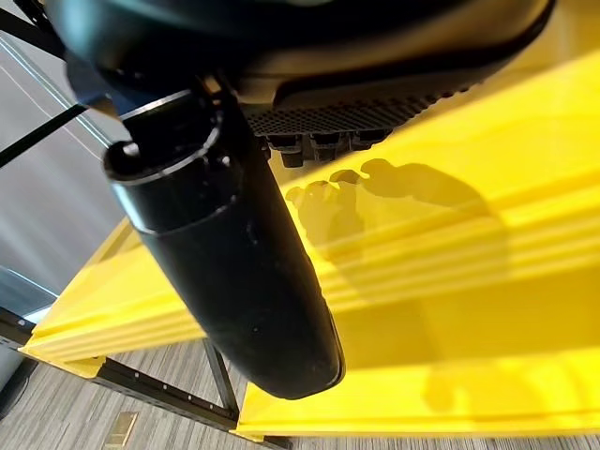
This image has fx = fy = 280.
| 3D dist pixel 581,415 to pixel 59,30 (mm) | 551 |
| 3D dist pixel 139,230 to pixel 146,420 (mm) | 1255 |
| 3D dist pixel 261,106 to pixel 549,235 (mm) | 140 |
